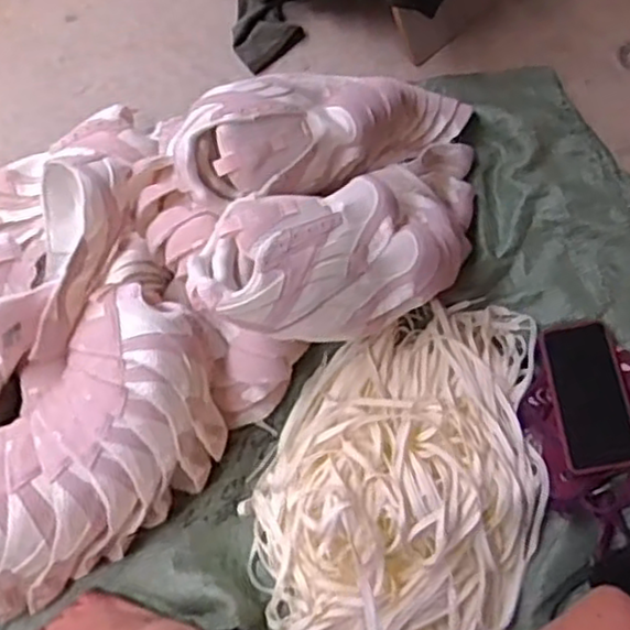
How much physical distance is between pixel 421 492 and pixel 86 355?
1.179 feet

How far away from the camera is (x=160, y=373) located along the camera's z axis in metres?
0.80

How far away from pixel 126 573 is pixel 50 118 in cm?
69.3

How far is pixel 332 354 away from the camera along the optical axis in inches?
37.15

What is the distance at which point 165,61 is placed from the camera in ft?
4.03

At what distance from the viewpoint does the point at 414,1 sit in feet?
3.15

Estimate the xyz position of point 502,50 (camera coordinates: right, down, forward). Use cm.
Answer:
(29.2, -41.4, 110.6)

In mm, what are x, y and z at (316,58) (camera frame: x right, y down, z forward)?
(1, -414, 1186)

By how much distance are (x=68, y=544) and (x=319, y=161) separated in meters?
0.45

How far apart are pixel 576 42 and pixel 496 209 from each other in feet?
1.17

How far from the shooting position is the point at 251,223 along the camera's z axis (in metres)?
0.74

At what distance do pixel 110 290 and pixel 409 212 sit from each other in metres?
0.33

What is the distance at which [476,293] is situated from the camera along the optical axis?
3.078 ft

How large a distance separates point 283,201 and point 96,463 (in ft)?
1.01

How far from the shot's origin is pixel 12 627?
3.034 feet

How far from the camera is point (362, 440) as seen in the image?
2.768 feet

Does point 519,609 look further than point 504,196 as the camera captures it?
No

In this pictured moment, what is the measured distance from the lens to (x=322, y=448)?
2.801ft

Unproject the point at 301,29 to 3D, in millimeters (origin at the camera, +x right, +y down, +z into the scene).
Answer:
(-24, -464, 1189)
